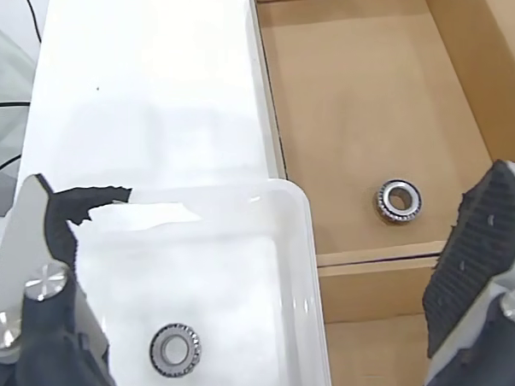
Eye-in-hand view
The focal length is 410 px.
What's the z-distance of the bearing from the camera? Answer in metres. 0.300 metres
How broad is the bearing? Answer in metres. 0.039 metres
